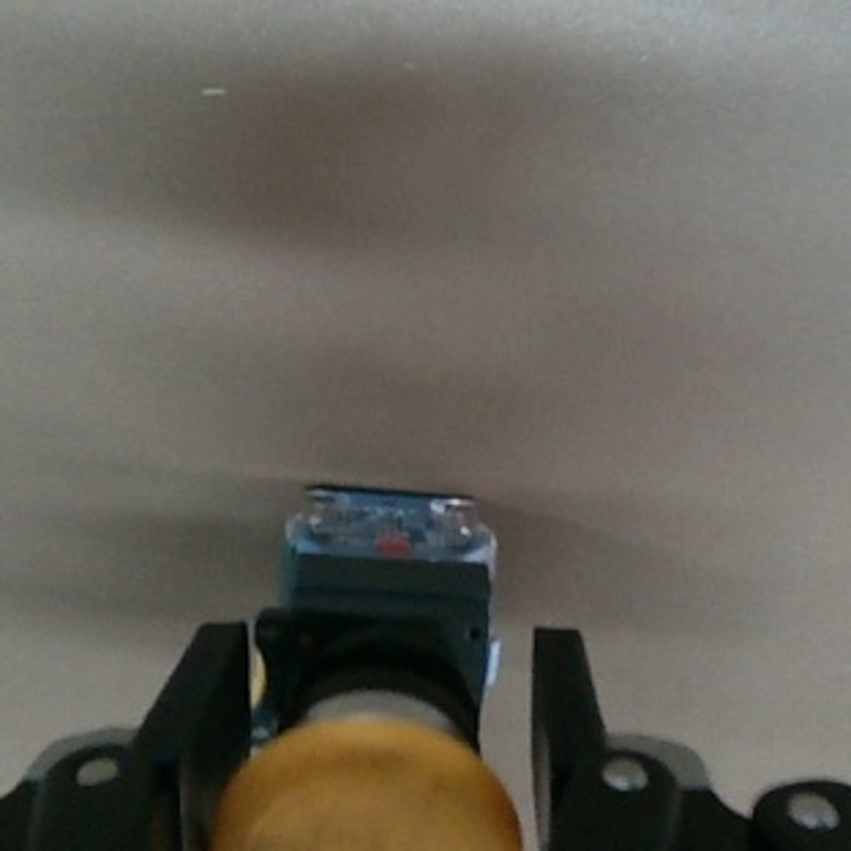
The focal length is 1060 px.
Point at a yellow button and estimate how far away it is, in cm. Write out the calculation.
Position in the image: (364, 841)
Opposite edges: (214, 837), (519, 837)
Size in pixels = 519 − 214 = 305 px
Real size ≈ 3.6 cm
Distance from the camera = focal length × real size / size in pixels = 1060 × 3.6 / 305 = 12.5 cm
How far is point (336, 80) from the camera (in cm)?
17.6
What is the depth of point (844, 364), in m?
0.193
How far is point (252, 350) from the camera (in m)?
0.189
